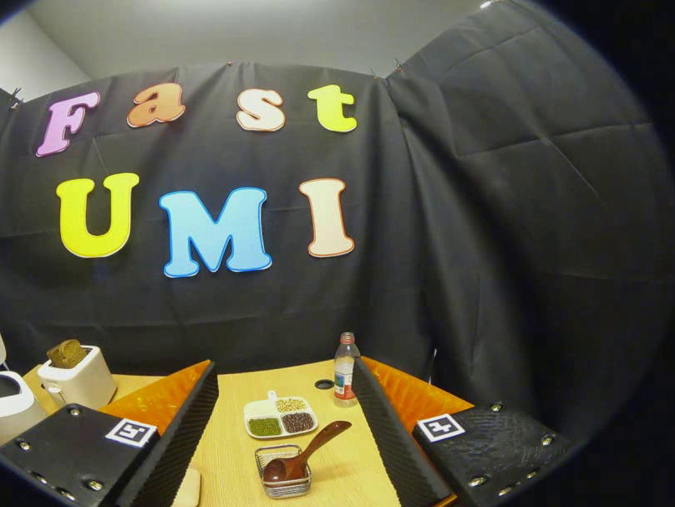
Point (398,184) or point (238,202): which one is nearer the camera?
A) point (398,184)
B) point (238,202)
=> B) point (238,202)
Guess how far point (126,104) is from the lens.
A) 622 mm
B) 356 mm
=> A) 622 mm
Distance from point (82,358) to point (398,184)?
A) 809 mm
B) 1175 mm
C) 557 mm
=> B) 1175 mm
Say which is more distant from the camera: point (392,345) or point (470,168).
A) point (392,345)
B) point (470,168)
=> A) point (392,345)
